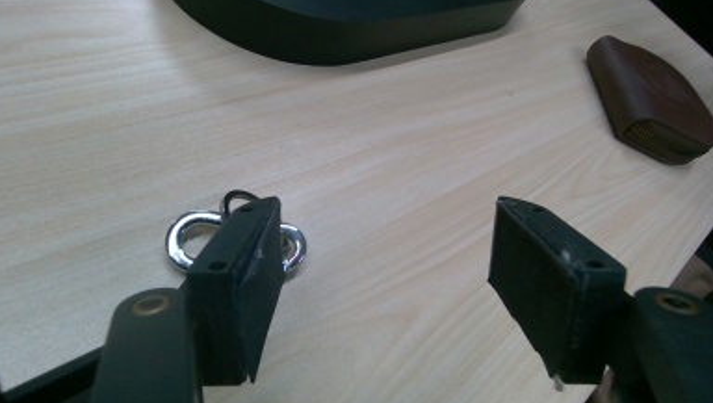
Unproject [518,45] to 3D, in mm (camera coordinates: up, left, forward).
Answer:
(122, -126, 315)

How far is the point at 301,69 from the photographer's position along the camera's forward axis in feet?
0.691

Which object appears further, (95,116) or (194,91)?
(194,91)

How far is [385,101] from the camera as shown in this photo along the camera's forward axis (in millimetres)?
223

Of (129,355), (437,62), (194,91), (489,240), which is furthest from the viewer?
(437,62)

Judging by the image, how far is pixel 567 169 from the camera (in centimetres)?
25.4

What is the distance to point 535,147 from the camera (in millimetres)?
254

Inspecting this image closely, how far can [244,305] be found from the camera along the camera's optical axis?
0.071 m

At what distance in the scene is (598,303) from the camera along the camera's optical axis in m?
0.069

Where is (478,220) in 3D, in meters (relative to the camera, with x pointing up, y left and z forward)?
(-0.009, -0.061, 0.204)

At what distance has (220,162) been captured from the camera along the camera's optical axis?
0.165 meters

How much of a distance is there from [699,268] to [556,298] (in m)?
0.280

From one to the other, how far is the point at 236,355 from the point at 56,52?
163 mm

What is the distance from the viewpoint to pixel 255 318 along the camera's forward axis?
0.255ft

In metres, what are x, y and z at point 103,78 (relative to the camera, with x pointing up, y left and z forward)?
(0.051, 0.105, 0.164)

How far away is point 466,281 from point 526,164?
3.83 inches

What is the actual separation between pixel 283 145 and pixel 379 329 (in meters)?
0.089

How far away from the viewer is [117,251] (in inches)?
5.27

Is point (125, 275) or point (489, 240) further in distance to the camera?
point (489, 240)

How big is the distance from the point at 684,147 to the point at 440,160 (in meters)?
0.202

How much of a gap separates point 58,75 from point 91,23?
0.034 metres

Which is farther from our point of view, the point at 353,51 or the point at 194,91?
the point at 353,51

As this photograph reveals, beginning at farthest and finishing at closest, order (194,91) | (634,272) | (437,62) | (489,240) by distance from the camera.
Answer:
(437,62)
(634,272)
(489,240)
(194,91)
